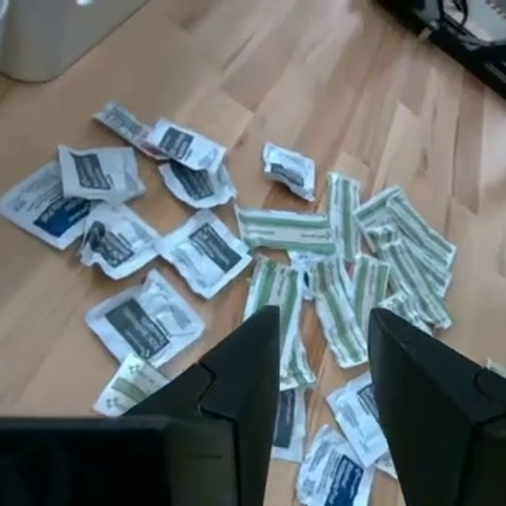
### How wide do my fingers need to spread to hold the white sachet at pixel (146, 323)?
Around 5.3 centimeters

